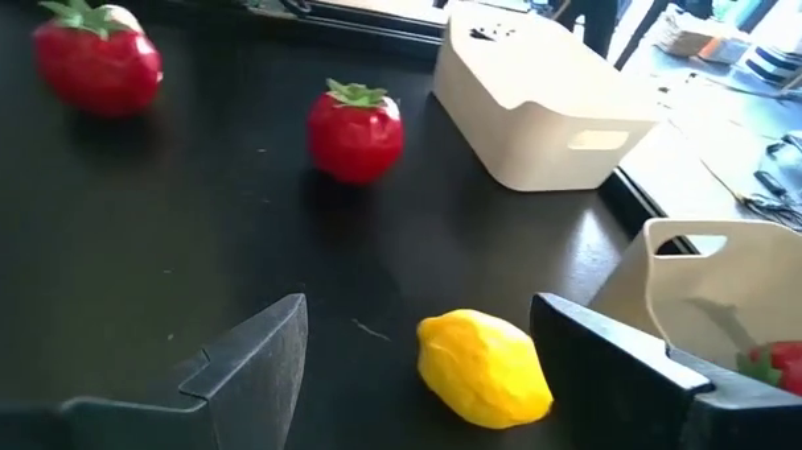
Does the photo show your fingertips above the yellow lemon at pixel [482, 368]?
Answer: yes
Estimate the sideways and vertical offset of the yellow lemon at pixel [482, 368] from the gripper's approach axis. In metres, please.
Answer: 0.032 m to the right; 0.066 m down
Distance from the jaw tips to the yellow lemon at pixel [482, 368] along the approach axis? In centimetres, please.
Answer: 6.3 cm
